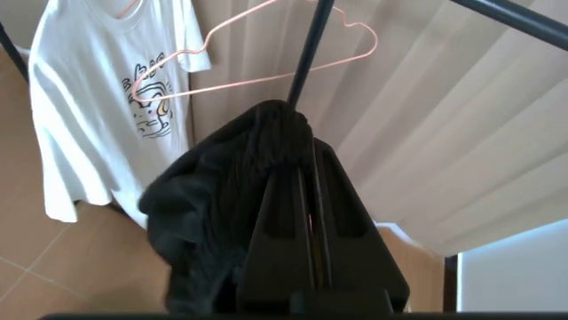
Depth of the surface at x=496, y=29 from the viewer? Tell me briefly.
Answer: 64.9 centimetres, roughly.
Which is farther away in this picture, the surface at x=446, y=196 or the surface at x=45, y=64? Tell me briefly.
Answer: The surface at x=446, y=196, I'd say.
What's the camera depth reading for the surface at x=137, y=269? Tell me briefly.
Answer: 116.4 centimetres or so.
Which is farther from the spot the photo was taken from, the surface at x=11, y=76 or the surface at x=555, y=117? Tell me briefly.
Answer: The surface at x=11, y=76 is more distant.
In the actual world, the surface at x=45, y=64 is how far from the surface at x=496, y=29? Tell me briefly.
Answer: Roughly 86.2 centimetres.
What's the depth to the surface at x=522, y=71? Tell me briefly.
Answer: That's 69.5 centimetres.
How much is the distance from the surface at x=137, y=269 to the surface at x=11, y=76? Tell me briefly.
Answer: Estimated: 131.6 centimetres.
